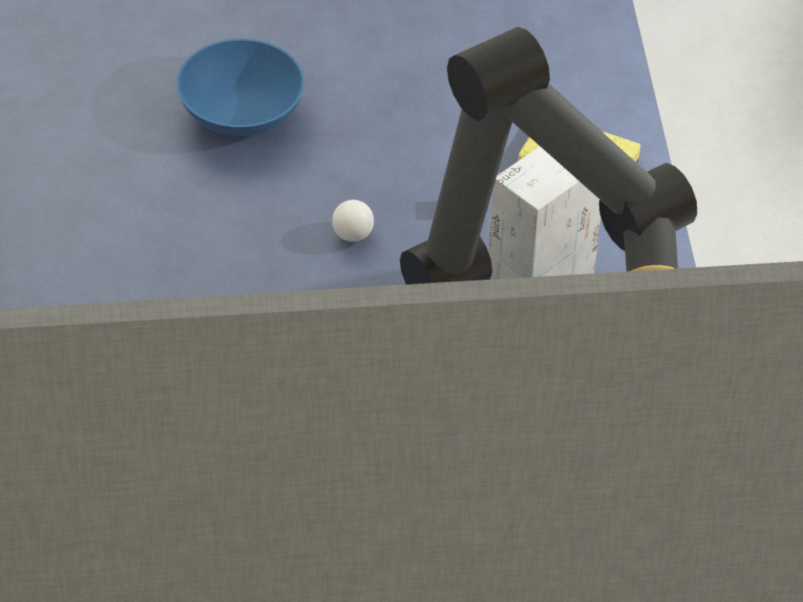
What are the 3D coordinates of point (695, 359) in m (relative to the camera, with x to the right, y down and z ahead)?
(0.232, 0.046, 2.143)

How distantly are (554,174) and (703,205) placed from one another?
110.1 centimetres

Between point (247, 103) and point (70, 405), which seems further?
point (247, 103)

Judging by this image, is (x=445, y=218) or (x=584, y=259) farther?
(x=584, y=259)

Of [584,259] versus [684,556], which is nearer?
[684,556]

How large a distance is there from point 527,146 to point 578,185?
233 millimetres

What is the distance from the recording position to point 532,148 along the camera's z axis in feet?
9.37

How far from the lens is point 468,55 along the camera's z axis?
7.612ft

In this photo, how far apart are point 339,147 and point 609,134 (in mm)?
286

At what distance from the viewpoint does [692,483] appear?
2.27 metres

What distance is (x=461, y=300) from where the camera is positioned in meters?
2.06

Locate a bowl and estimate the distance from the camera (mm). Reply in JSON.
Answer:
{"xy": [240, 86], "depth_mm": 2935}

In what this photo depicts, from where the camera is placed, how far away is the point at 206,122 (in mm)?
2847

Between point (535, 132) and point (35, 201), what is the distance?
67.3cm

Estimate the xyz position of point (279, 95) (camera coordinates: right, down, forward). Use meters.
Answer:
(-0.131, -0.222, 2.919)

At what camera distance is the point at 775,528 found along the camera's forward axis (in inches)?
91.55

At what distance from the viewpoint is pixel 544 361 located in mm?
2126

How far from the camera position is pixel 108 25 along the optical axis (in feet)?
9.85

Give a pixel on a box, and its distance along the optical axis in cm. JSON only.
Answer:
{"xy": [542, 221], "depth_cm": 262.0}
